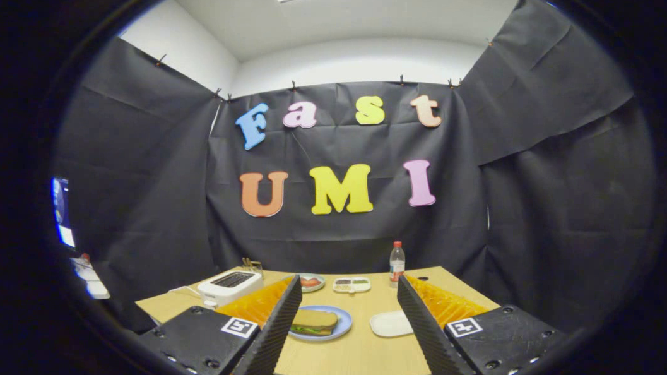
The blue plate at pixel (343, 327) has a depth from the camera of 16.7 in.
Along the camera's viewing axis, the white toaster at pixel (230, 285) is 17.2 in out.
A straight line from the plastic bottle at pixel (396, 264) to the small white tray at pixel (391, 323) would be 12.4 in long.
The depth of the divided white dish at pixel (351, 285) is 30.1 in.
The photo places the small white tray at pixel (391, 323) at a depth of 17.0 in.
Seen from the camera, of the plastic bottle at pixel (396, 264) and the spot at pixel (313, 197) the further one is the spot at pixel (313, 197).
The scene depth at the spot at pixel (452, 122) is 43.0 in.
